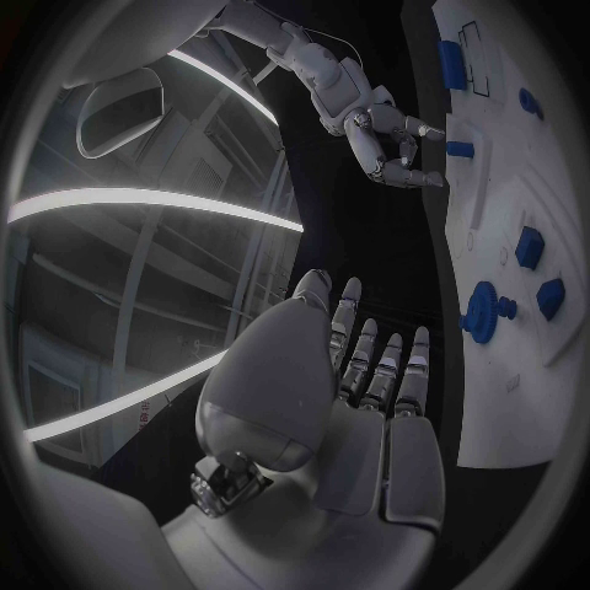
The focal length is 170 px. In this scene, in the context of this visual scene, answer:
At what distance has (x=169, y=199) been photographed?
3.619ft

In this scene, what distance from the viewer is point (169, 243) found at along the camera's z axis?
69.22 inches

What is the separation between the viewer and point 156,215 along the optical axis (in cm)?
151.6

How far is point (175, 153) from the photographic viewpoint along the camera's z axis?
5.066ft

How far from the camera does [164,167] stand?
148.9 cm
